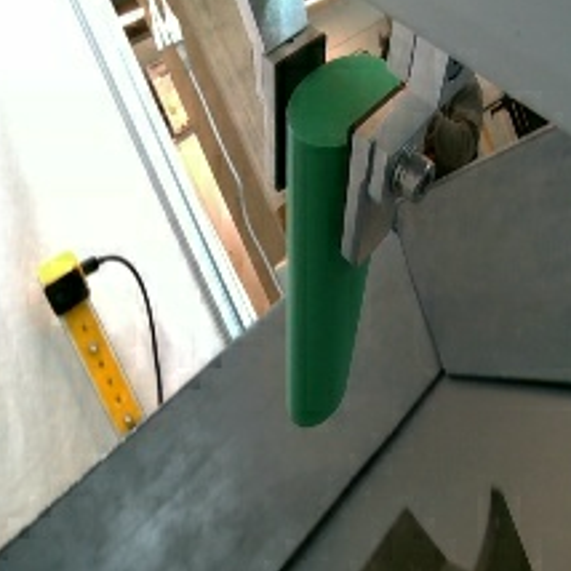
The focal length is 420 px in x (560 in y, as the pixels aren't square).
distance from camera to point <372, 494>: 42.0 cm
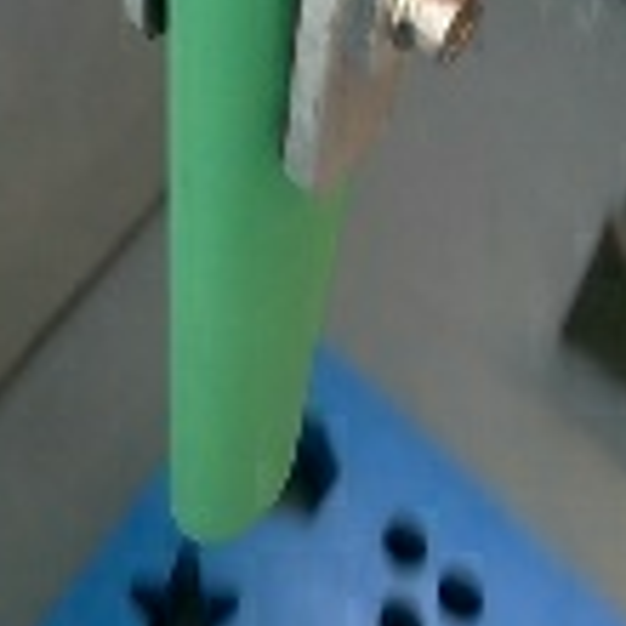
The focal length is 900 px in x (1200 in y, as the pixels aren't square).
distance from camera to point <503, 219>: 53.3 cm
